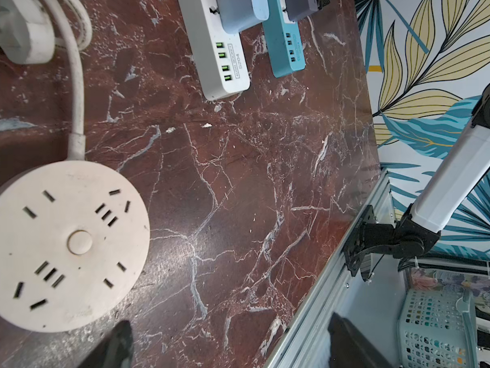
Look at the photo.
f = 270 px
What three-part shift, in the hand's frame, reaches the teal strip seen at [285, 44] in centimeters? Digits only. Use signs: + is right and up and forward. 7.6, 7.1, 35.7
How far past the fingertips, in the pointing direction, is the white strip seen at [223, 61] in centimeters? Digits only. 24.1
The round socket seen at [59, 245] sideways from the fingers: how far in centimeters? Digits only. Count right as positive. -10.6
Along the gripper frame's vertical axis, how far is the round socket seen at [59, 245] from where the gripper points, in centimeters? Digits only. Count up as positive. -2.2
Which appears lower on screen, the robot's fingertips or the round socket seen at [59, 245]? the robot's fingertips
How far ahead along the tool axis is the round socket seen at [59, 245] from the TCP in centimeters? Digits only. 6.9
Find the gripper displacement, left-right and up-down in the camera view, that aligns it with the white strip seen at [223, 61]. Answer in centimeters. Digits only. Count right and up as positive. -1.0, 6.1
